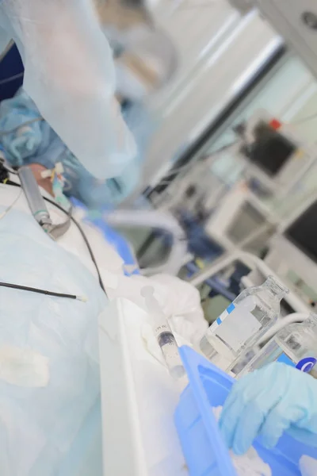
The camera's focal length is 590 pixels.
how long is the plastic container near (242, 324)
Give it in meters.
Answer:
roughly 0.186 meters
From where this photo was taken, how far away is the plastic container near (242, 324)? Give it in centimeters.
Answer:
roughly 105.1 centimeters
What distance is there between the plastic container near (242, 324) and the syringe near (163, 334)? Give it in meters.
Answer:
roughly 0.152 meters
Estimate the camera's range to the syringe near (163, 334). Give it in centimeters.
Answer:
roughly 99.5 centimeters
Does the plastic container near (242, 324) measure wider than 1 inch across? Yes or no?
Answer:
yes
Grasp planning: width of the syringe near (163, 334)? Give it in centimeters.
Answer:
roughly 2.8 centimeters
